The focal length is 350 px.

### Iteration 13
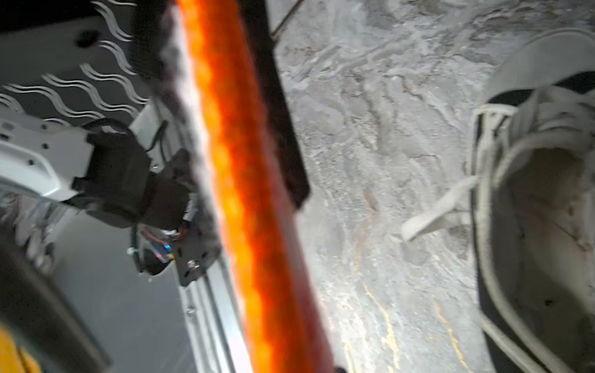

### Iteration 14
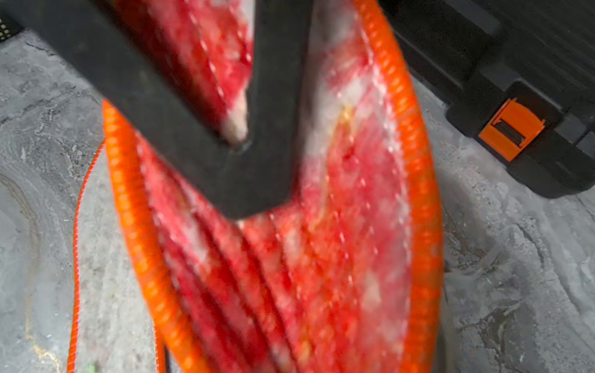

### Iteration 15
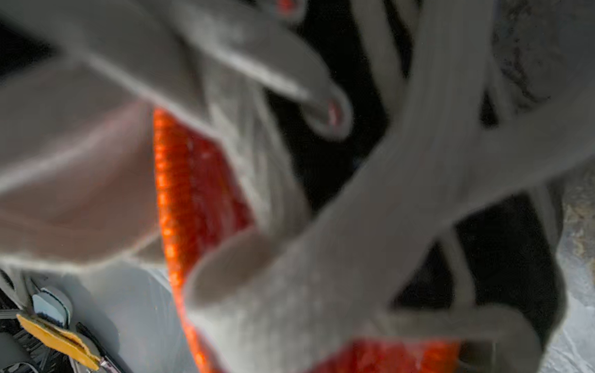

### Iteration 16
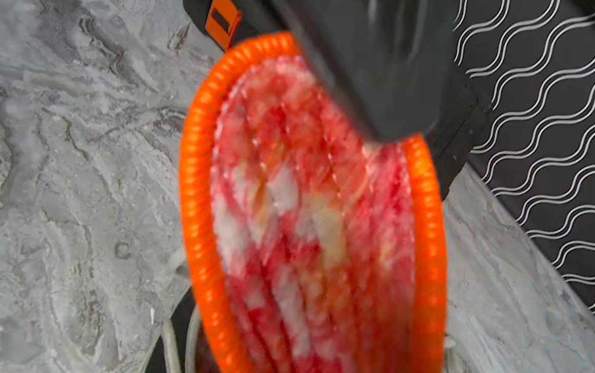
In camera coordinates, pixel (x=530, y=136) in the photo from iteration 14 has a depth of 11 in.
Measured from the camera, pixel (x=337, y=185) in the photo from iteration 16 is 4 in away.
